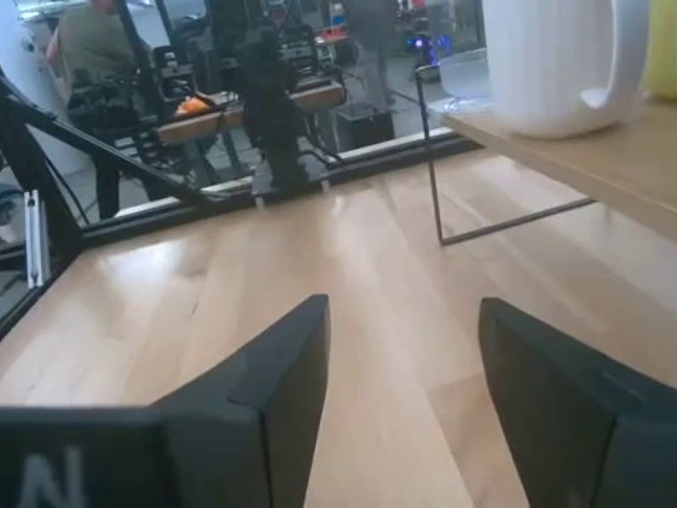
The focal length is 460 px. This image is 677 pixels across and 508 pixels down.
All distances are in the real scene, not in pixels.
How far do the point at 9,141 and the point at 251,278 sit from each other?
0.440m

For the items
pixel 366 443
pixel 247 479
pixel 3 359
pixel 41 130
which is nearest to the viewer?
pixel 247 479

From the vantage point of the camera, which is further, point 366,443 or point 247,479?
point 366,443

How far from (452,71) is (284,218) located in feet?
1.151

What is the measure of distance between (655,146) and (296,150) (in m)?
0.552

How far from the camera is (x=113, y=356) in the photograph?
44.1cm

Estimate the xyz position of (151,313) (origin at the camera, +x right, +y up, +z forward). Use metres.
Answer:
(-0.200, -0.064, 0.500)

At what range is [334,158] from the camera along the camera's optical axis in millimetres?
749

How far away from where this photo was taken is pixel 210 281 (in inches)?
21.17

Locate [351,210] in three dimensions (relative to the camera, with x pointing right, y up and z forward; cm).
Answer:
(1.9, 5.9, 63.3)

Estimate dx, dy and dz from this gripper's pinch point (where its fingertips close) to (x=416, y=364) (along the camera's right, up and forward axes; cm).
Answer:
(4.1, -6.2, 22.3)

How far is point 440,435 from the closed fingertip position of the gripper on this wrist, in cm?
19.1

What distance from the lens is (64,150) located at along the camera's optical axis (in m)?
0.719

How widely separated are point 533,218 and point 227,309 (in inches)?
13.40

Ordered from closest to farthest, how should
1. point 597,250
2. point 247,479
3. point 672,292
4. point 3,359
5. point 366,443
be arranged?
point 247,479 → point 366,443 → point 672,292 → point 597,250 → point 3,359

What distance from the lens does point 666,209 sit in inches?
6.47

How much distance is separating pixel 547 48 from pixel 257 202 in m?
0.551

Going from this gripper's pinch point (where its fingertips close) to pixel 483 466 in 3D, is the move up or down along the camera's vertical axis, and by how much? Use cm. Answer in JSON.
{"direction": "down", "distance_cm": 9.8}

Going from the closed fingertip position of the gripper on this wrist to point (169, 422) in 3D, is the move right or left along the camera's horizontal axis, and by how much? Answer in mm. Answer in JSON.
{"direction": "left", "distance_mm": 30}

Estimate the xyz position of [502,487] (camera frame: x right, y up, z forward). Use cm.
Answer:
(8.6, -12.2, 23.3)

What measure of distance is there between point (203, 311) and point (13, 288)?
1.142 feet

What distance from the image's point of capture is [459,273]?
428mm

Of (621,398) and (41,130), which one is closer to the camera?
(621,398)

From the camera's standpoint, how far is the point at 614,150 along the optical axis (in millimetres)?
222

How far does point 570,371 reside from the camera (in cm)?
6.8

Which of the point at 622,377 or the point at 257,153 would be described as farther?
the point at 257,153

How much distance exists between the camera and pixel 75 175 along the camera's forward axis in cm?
76.9
